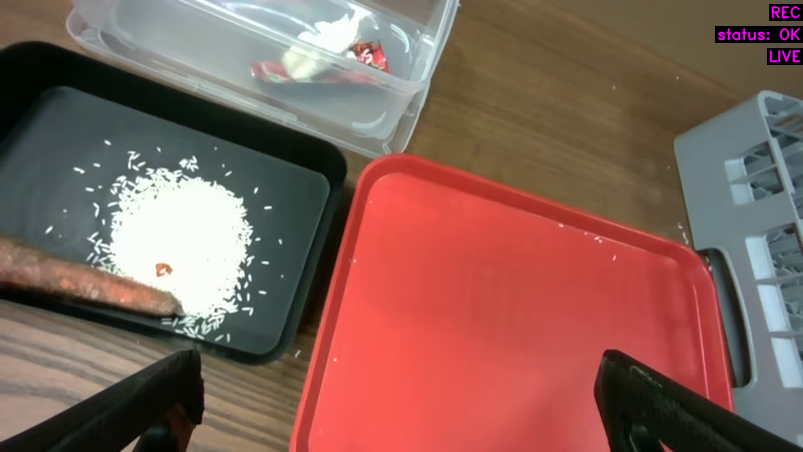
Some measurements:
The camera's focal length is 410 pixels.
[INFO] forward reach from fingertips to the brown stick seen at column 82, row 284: 157 millimeters
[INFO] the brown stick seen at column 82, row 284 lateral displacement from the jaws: Left by 217 millimeters
